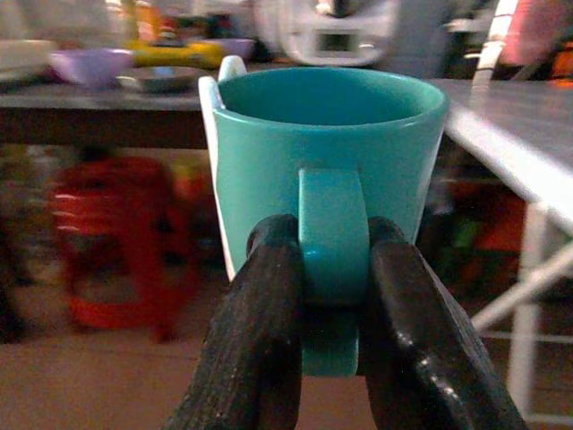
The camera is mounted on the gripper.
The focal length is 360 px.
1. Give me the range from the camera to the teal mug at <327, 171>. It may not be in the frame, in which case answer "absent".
9.0 cm.
